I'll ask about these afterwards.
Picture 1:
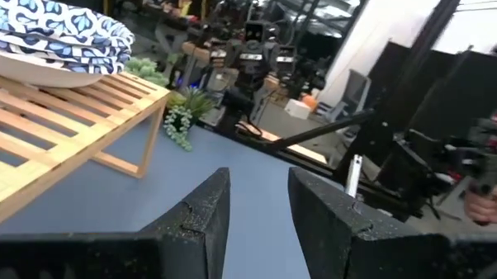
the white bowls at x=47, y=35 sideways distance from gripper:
Left by 7.3 inches.
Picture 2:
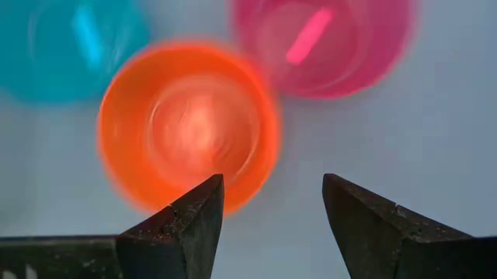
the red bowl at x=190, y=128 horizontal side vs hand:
Left.
